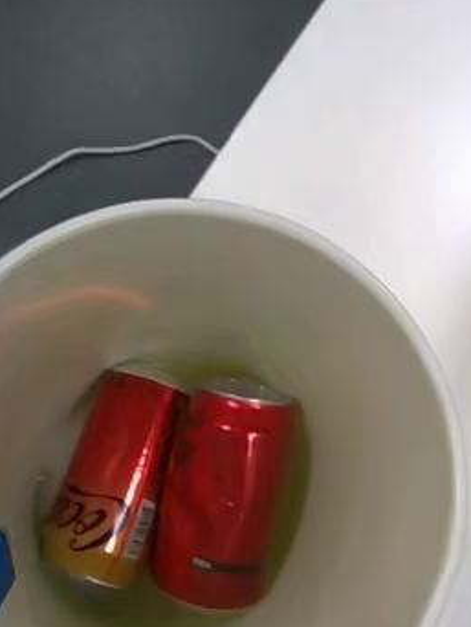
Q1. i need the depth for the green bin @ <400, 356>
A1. Close to 0.3 metres.

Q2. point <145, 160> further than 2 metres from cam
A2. no

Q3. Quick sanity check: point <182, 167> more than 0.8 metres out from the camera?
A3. yes

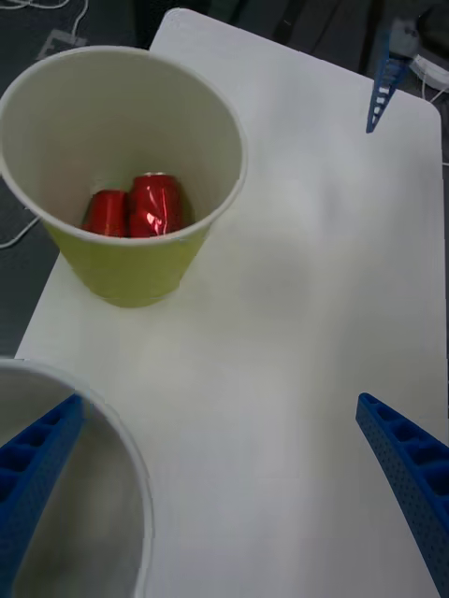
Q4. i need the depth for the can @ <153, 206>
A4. Close to 0.4 metres.

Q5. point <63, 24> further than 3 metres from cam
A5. no

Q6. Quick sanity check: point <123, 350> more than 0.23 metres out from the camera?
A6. yes

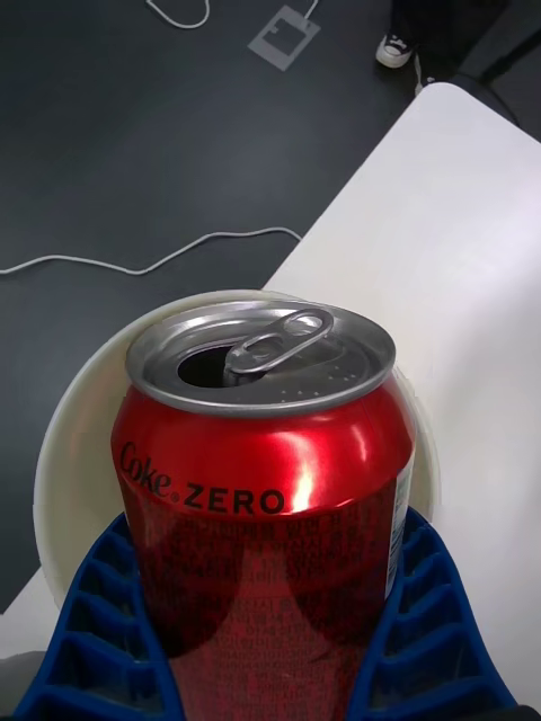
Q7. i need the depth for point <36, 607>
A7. Close to 0.4 metres.

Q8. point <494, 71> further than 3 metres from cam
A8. no

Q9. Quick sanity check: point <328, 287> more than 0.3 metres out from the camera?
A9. yes

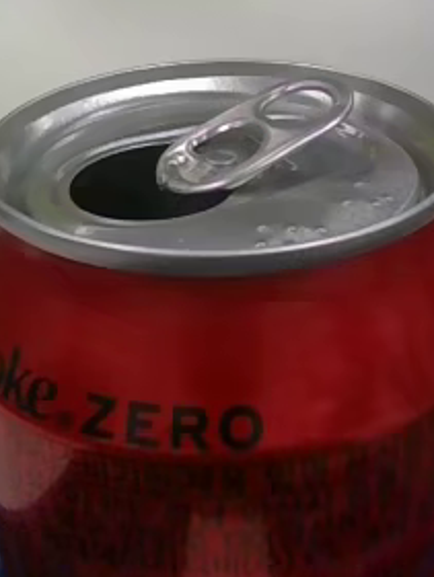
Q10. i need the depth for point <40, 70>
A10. Close to 0.3 metres.

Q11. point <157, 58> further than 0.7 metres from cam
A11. no

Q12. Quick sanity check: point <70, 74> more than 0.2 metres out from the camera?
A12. yes

